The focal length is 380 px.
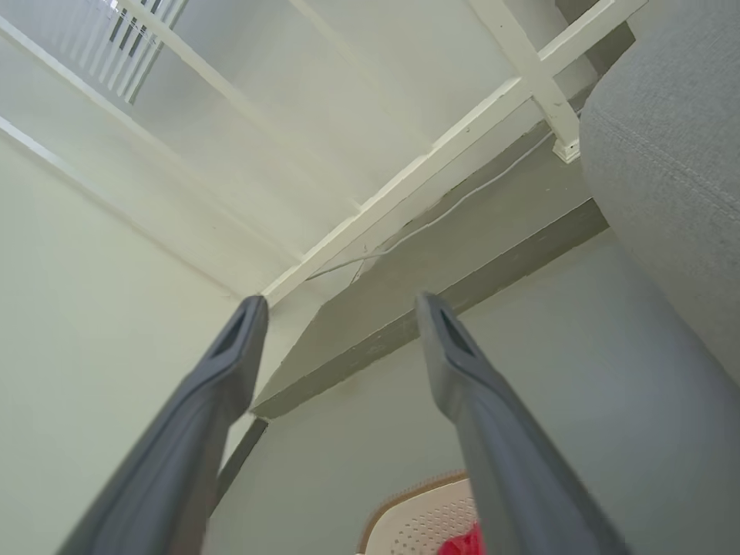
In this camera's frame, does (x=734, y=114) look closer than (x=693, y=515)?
Yes

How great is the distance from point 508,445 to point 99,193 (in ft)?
3.17

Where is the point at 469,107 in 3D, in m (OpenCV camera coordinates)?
(0.226, -0.389, 0.882)

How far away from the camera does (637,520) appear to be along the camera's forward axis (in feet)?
1.32

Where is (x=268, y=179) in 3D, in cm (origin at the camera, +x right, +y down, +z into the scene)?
(-27.2, -26.5, 99.0)

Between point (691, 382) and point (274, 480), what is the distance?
0.82 m

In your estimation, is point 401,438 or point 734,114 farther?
point 401,438

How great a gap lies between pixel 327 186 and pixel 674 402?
62.4 centimetres

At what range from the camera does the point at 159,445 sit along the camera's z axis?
0.06m

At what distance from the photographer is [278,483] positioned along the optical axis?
856mm

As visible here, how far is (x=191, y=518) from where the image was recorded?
60mm

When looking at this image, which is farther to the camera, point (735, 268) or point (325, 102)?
point (325, 102)

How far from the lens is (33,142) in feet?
2.29

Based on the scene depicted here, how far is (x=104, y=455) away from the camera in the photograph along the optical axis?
0.82m

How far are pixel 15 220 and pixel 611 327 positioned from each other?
3.664ft

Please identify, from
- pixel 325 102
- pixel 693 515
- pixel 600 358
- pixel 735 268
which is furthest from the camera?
pixel 325 102

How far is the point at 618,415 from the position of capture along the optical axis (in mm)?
479

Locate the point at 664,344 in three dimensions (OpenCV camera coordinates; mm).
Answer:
(361, 82, 490)

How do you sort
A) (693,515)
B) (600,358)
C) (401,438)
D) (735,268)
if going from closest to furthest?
(735,268) < (693,515) < (600,358) < (401,438)

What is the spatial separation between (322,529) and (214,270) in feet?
2.02

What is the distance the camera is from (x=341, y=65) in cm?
82.0

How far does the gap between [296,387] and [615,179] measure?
0.82m

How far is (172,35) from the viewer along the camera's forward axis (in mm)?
584
